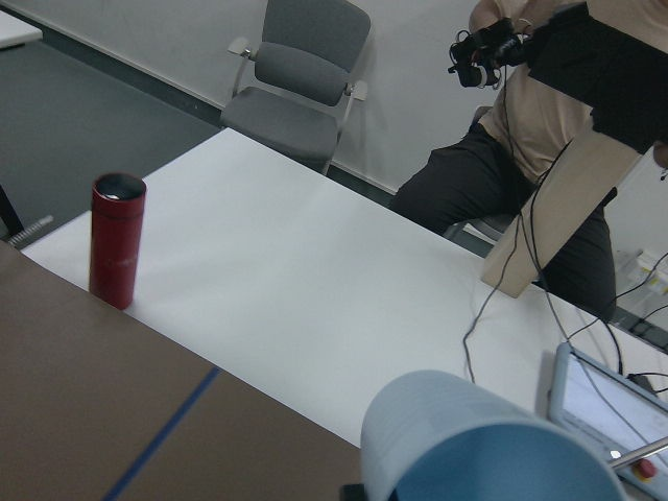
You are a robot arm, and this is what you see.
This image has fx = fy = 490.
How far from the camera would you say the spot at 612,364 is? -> 1050 millimetres.
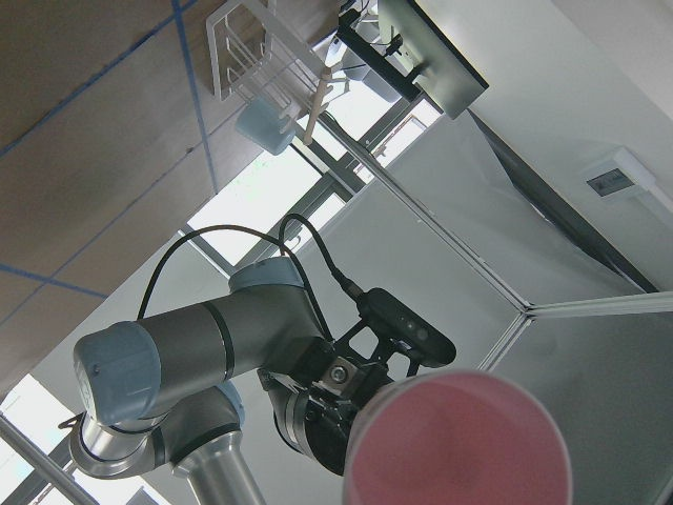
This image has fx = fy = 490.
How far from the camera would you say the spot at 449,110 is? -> 1358 millimetres.
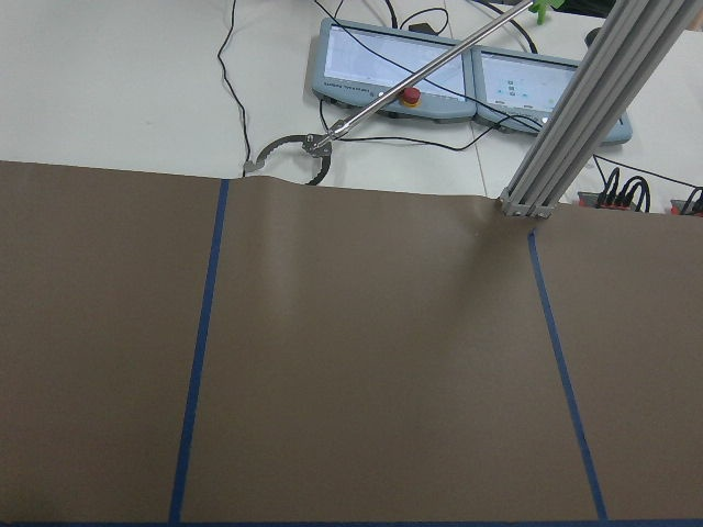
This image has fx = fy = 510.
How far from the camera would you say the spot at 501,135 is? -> 928 millimetres.
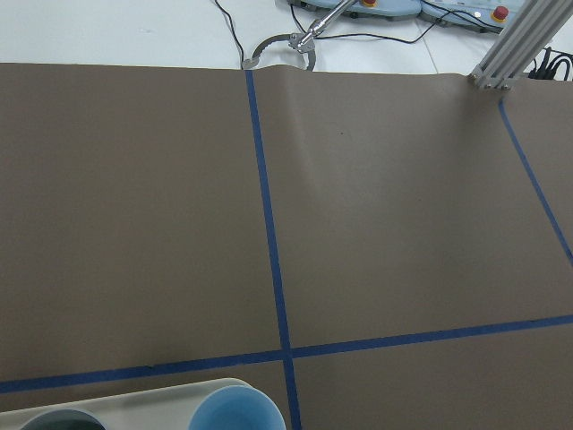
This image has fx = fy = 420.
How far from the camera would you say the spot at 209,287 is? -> 448 millimetres.
